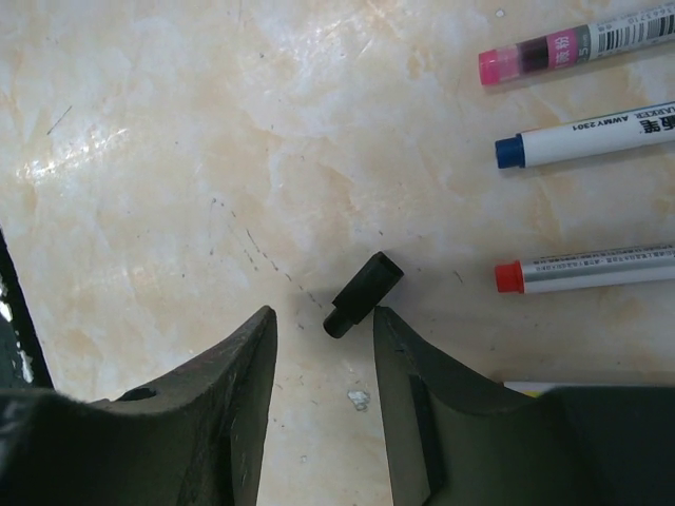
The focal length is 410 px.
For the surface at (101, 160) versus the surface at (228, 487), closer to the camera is the surface at (228, 487).
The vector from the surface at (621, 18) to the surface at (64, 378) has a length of 10.6 inches.
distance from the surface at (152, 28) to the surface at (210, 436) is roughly 6.4 inches
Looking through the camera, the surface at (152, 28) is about 6.4 inches away.
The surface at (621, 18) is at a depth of 4.3 inches.
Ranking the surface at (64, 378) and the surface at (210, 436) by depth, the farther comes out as the surface at (64, 378).
